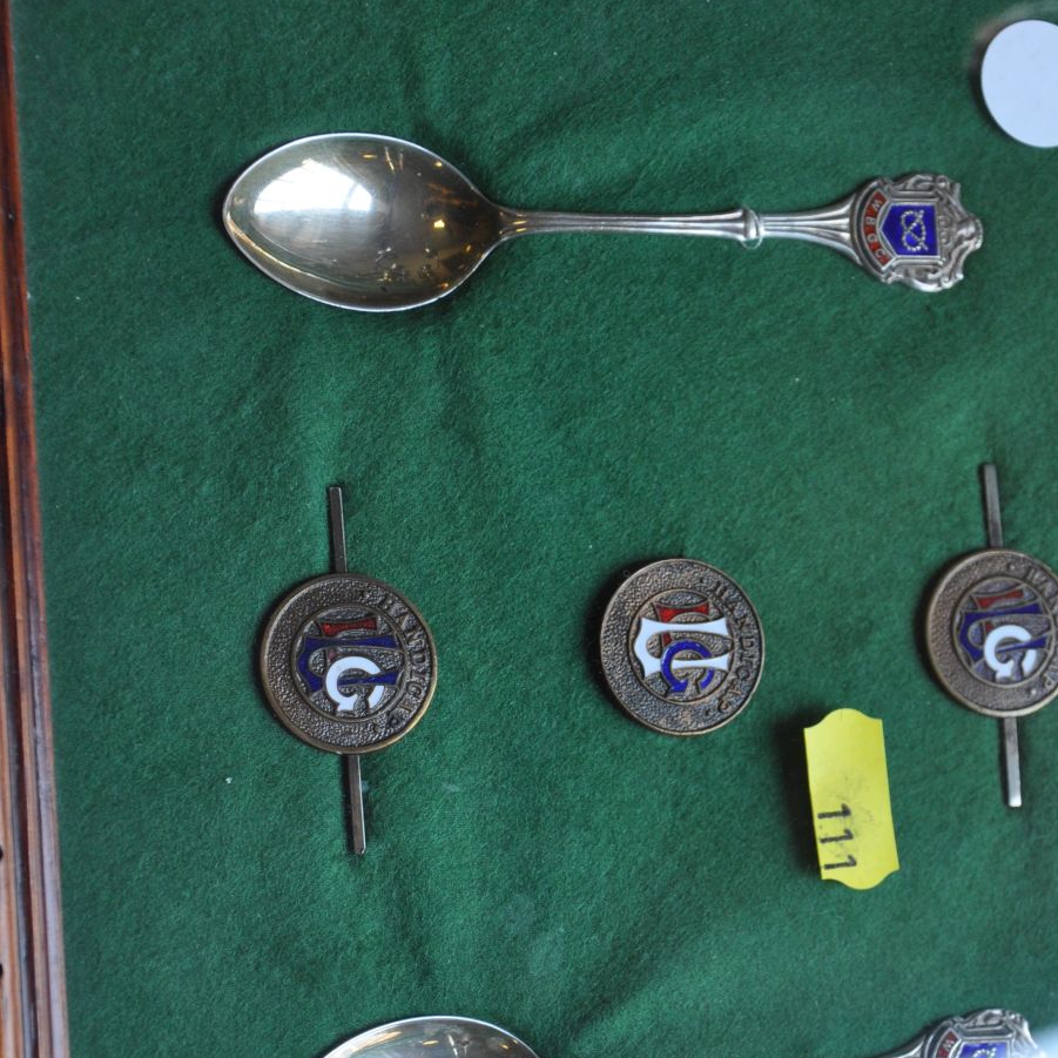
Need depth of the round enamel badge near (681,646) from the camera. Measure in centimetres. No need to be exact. 36
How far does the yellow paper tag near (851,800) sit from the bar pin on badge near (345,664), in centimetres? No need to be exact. 8
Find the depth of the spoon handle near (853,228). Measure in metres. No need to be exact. 0.37
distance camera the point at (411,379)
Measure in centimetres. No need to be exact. 35
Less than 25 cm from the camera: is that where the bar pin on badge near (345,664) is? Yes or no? no
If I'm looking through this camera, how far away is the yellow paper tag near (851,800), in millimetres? 362
